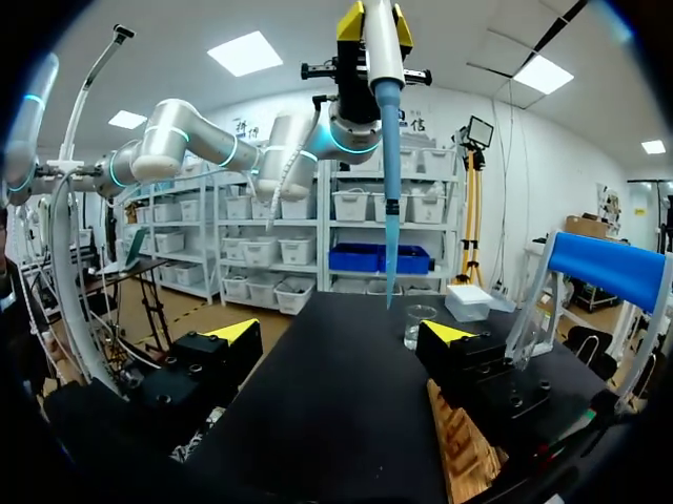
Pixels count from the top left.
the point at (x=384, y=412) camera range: 253mm
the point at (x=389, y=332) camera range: 492mm
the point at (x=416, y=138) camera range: 2131mm
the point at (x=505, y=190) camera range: 2028mm
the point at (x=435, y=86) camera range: 1983mm
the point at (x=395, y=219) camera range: 134mm
